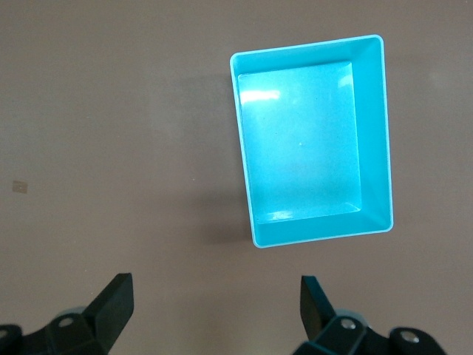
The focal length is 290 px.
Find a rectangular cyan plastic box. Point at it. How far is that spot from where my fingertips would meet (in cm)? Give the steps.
Where the fingertips would meet: at (219, 282), depth ≈ 16.4 cm
Rectangular cyan plastic box: at (311, 100), depth ≈ 54.4 cm
Forward = object depth - fingertip depth = 54.4 - 16.4 = 38.0 cm
Right of the fingertips ≈ 15.0 cm
Down from the fingertips ≈ -20.9 cm
Distance = √(forward² + right² + down²) = √(38.0² + 15.0² + (-20.9)²) = 45.9 cm
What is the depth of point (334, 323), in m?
0.106
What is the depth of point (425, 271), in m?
0.592
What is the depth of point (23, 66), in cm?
53.8
